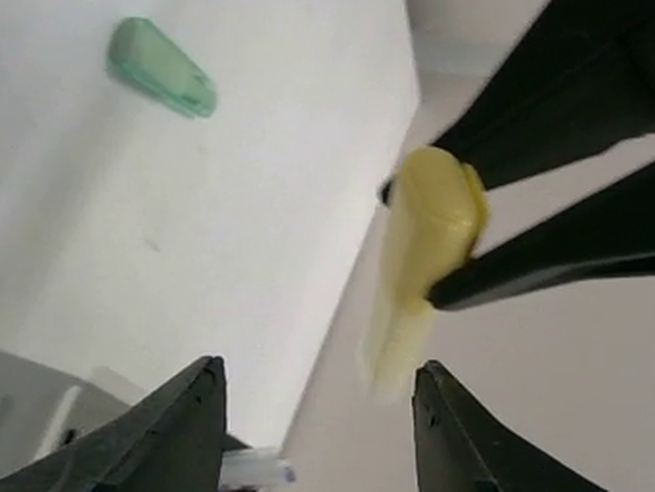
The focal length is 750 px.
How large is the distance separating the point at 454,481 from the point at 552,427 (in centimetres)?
57.9

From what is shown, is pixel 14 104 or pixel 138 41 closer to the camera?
pixel 14 104

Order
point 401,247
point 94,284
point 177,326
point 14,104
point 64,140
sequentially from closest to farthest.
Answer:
point 401,247 → point 14,104 → point 64,140 → point 94,284 → point 177,326

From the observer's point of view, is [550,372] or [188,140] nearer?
[188,140]

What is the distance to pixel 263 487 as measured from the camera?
0.346m

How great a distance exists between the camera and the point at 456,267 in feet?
0.566

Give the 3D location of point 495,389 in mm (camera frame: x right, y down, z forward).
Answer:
(148, 128, 659)

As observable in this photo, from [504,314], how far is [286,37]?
33.4 centimetres

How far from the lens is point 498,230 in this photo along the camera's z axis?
29.77 inches

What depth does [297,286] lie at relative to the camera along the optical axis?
2.038ft

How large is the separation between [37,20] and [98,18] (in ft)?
0.121

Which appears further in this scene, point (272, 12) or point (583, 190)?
point (583, 190)

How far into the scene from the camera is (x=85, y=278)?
1.212 ft

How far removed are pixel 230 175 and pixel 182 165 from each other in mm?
56

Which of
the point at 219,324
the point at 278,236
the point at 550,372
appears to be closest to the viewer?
the point at 219,324

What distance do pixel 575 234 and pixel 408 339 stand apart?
0.063 m

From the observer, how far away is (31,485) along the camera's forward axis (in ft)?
0.275

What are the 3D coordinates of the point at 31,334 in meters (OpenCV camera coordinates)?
(-0.134, 0.040, 0.342)

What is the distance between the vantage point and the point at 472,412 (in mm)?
110

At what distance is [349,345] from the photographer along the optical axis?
2.341 feet

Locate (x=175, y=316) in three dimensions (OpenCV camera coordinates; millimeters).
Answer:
(-91, 43, 453)

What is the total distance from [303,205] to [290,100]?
95 millimetres

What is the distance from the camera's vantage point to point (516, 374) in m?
0.661
